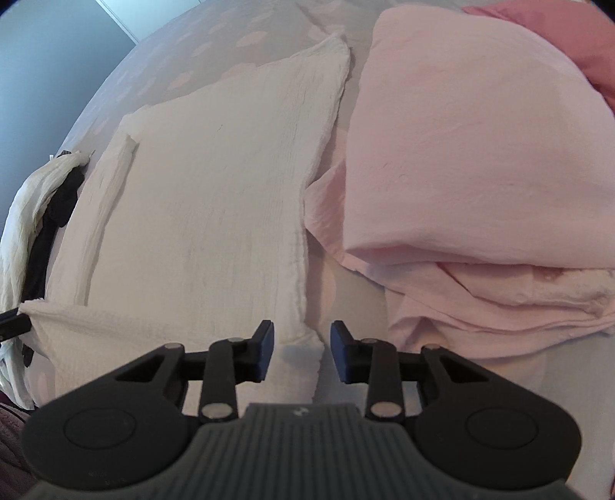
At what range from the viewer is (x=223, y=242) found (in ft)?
0.885

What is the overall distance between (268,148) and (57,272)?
0.435 m

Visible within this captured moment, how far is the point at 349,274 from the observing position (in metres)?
0.214

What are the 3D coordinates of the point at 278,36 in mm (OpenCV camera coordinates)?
(-46, -418, 427)

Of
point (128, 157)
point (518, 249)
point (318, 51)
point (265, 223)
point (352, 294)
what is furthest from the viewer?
point (128, 157)

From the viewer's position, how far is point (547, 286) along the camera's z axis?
0.127 metres

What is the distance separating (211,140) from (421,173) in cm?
29.0

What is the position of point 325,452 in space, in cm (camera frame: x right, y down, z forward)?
(0.4, 3.5, 4.4)

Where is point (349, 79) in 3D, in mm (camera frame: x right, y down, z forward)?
(57, -221, 305)

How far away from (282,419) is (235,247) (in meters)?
0.221

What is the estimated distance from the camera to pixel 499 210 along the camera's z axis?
13.1cm

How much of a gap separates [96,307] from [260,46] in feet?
1.700

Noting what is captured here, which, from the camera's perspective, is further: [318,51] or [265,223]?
[318,51]

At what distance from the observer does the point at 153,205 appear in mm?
338

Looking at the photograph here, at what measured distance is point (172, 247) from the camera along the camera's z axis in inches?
11.61

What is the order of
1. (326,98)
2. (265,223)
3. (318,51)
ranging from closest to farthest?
1. (265,223)
2. (326,98)
3. (318,51)

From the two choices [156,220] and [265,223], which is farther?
[156,220]

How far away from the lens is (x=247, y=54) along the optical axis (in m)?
0.433

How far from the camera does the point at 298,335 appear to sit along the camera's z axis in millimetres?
203

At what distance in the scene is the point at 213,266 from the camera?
0.867 feet

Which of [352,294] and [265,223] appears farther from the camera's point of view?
[265,223]

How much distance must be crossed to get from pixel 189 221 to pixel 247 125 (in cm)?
13.9

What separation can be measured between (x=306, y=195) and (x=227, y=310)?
117 millimetres
